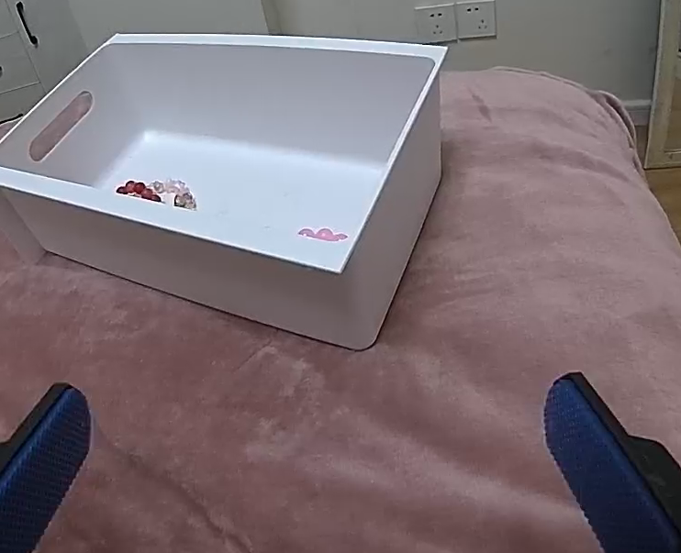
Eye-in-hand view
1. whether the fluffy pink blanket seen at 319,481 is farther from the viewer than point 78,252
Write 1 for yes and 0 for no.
0
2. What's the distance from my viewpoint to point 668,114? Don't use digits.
One hundred nine centimetres.
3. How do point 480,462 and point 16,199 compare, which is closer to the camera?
Point 480,462.
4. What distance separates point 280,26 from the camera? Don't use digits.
One hundred ten centimetres.
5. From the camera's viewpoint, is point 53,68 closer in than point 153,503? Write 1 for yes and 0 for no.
0
